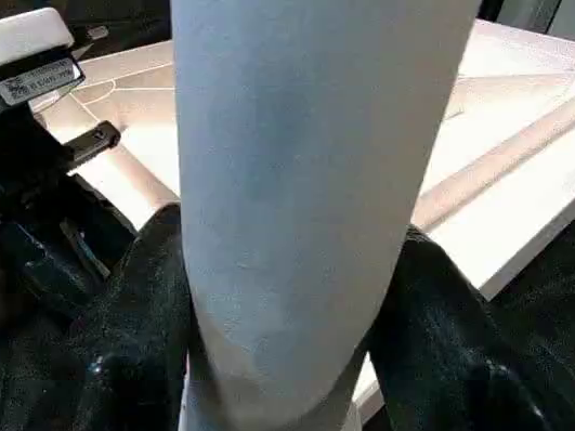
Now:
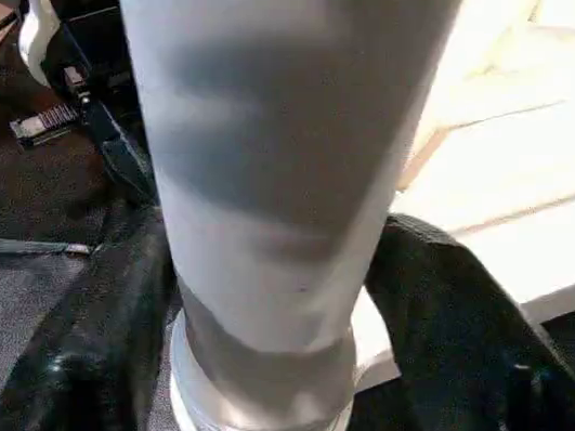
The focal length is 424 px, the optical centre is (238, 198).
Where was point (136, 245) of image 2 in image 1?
on the gripper
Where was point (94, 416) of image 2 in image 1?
on the gripper
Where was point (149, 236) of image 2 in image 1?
on the gripper
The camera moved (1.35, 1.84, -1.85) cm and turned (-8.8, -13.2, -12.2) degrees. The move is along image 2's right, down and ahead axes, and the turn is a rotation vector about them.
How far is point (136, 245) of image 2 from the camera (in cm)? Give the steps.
Same point in image 1: it moves with the camera, so can't triangulate
Depth ≈ 8.2 cm
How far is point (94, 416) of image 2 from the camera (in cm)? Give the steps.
Same point in image 1: it moves with the camera, so can't triangulate
Depth ≈ 5.7 cm
